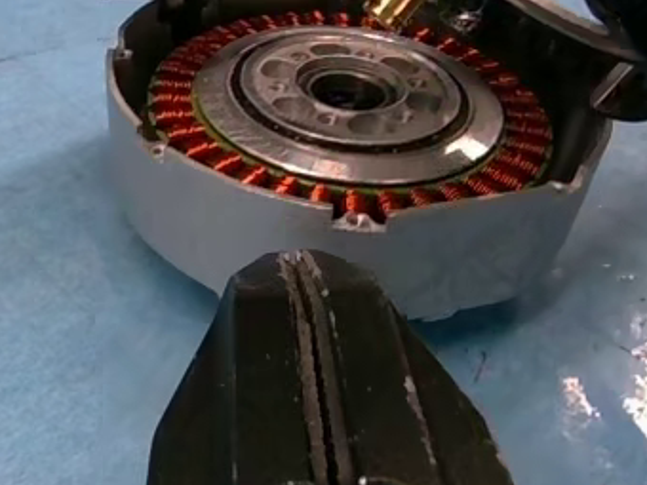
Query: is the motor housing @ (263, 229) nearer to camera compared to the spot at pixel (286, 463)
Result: Nope.
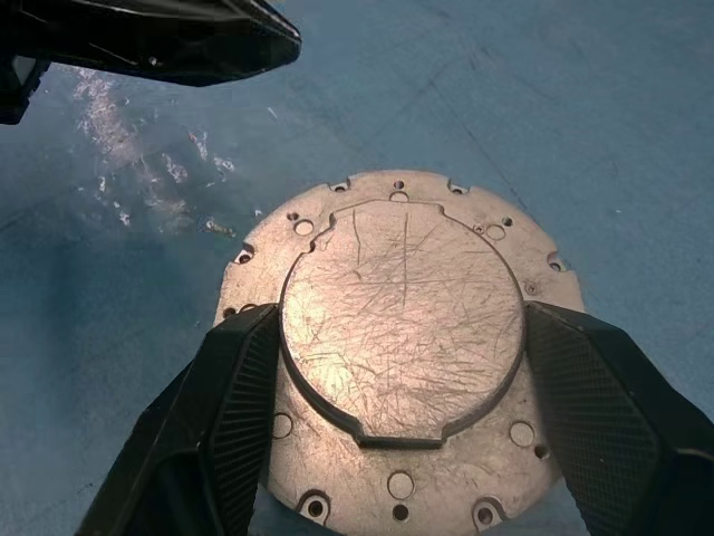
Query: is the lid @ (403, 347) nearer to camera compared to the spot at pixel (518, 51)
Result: Yep.
